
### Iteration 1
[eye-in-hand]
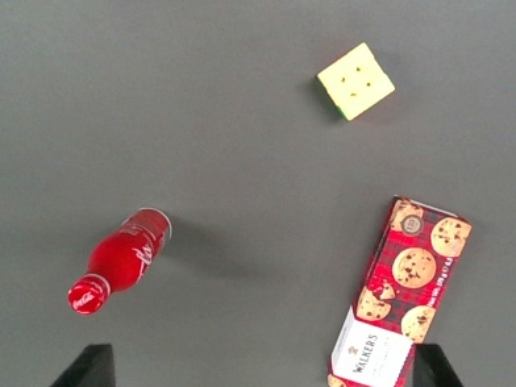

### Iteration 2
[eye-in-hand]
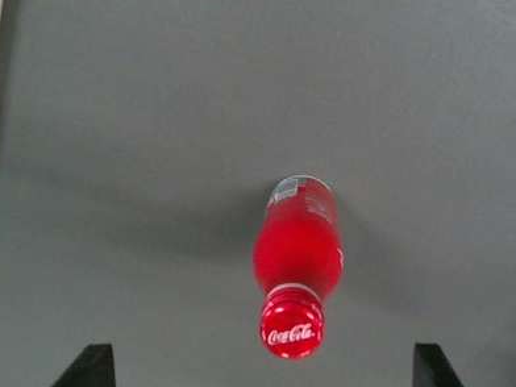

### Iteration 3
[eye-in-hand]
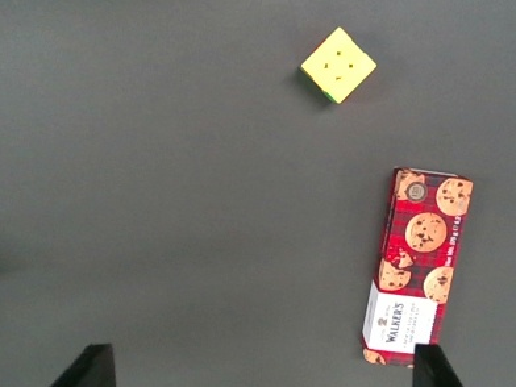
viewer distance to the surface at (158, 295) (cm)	64.0
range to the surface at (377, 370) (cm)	66.1
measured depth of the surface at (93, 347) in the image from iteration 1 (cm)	14.0
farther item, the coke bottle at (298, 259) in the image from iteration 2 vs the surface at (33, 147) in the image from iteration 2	surface at (33, 147) in the image from iteration 2
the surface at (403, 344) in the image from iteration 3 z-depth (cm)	60.8
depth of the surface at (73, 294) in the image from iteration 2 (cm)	43.4
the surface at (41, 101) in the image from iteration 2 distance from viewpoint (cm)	39.3
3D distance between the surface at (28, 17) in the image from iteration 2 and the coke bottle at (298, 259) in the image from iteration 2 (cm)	27.4
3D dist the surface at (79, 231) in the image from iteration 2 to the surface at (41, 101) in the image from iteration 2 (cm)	10.6
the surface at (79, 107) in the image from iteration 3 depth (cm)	58.7
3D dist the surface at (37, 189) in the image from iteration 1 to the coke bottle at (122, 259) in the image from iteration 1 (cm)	19.0
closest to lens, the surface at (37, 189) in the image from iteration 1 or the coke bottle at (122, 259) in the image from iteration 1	coke bottle at (122, 259) in the image from iteration 1
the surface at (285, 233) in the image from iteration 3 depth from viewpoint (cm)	61.9
